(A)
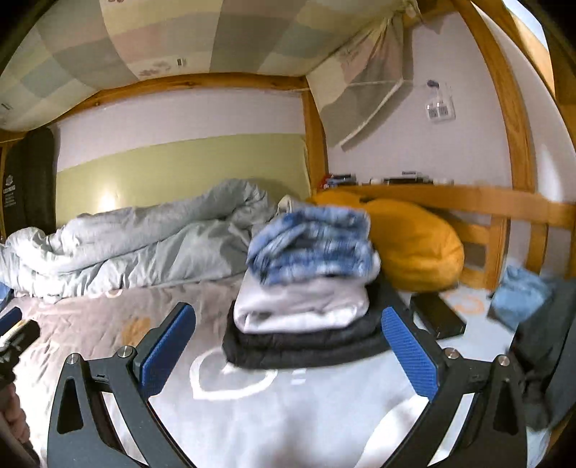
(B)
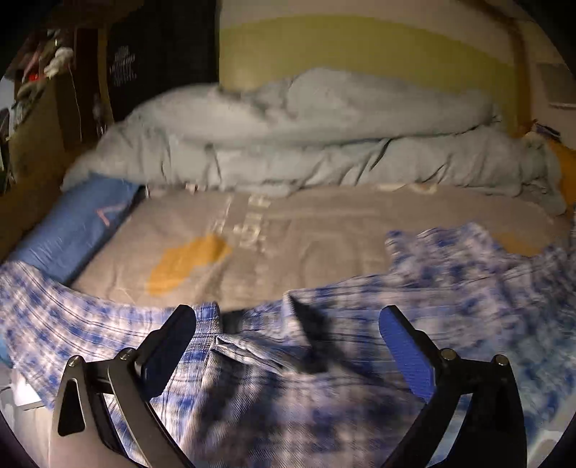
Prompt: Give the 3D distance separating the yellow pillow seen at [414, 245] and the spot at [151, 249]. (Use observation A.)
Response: 0.75 m

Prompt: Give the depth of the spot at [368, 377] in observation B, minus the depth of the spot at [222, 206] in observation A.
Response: -0.71 m

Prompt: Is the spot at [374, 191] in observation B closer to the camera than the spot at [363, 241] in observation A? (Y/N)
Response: N

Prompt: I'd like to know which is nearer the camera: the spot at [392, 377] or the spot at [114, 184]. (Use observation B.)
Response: The spot at [392, 377]

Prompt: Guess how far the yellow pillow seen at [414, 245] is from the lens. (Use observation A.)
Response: 0.41 m

